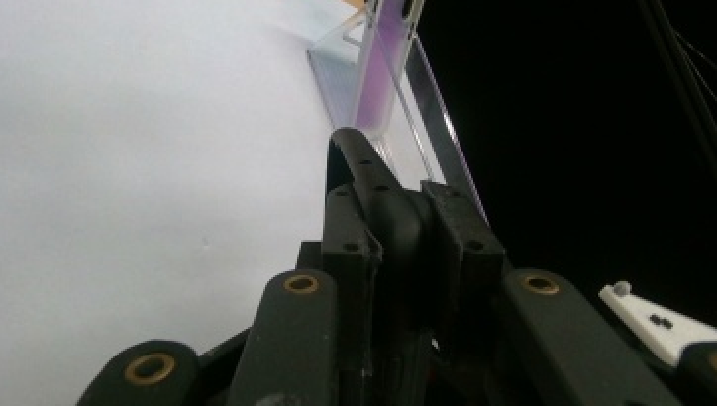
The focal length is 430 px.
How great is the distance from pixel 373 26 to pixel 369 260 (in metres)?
0.33

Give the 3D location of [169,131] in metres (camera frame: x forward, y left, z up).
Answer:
(0.243, 0.108, 0.041)

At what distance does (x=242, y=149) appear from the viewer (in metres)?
0.29

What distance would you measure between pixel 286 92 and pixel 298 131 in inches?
1.39

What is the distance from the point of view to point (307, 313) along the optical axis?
0.213 feet

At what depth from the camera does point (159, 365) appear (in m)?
0.06

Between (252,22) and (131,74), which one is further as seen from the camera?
(252,22)

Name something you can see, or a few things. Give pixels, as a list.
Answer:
- clear tray (333, 58)

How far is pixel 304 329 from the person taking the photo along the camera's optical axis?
0.202 ft

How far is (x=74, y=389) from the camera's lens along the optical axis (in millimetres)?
163

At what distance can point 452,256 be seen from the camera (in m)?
0.08

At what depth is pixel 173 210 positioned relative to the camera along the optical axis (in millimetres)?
227

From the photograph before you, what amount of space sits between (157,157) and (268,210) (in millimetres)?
80

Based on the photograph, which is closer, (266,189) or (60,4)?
(60,4)

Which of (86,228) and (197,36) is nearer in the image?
(86,228)

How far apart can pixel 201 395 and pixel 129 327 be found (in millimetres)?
155

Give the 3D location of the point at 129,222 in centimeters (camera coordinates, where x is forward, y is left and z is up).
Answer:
(20.6, 11.1, -1.0)

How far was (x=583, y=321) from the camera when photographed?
0.06 meters
